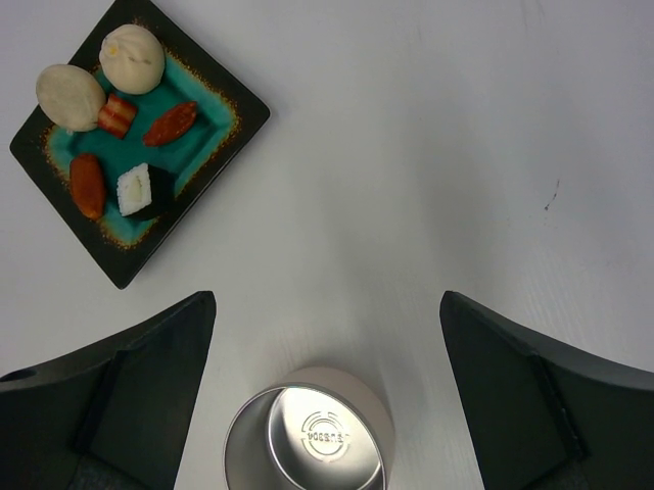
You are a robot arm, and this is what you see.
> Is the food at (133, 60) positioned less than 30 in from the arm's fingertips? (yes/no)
yes
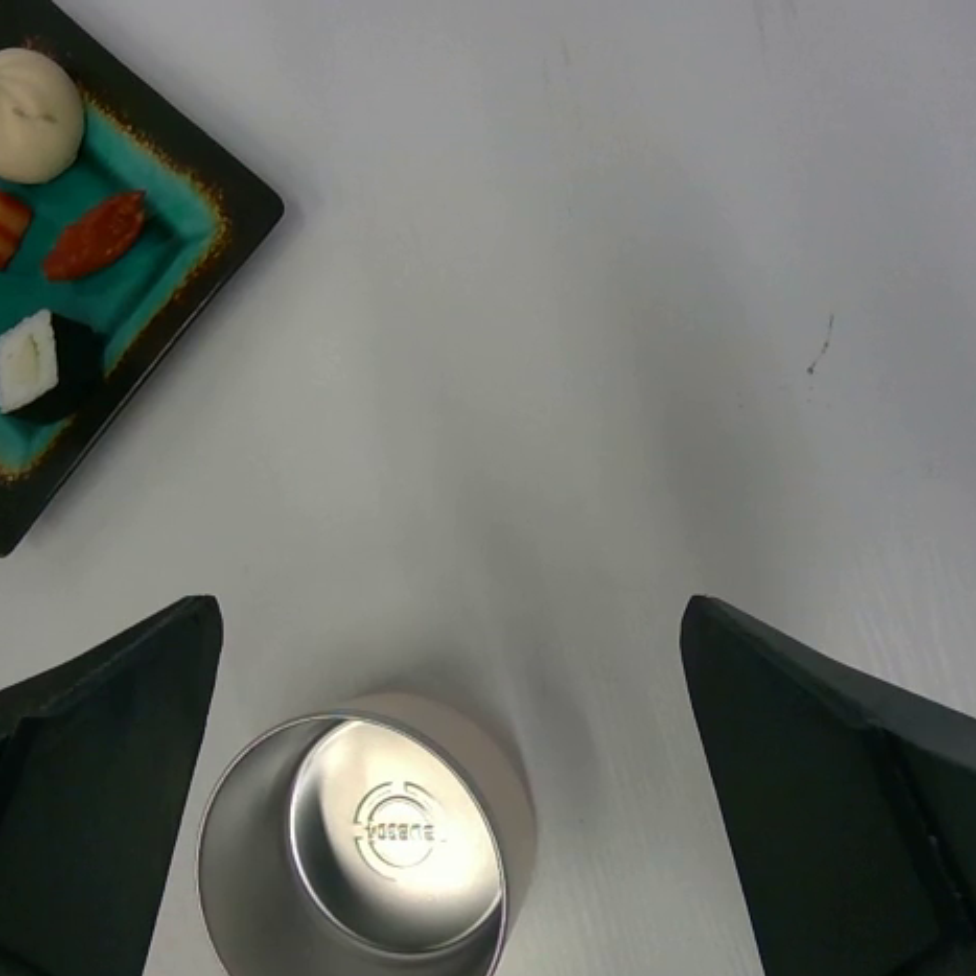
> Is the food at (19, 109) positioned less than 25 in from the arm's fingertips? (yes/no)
yes
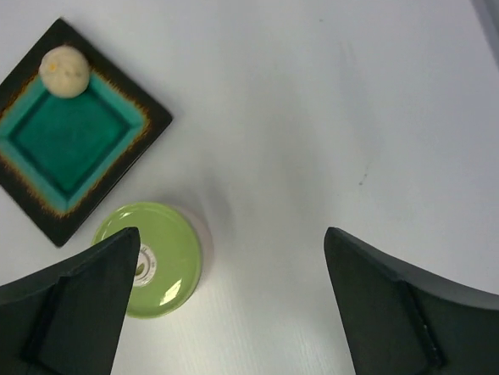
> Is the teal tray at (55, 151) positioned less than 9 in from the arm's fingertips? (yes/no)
no
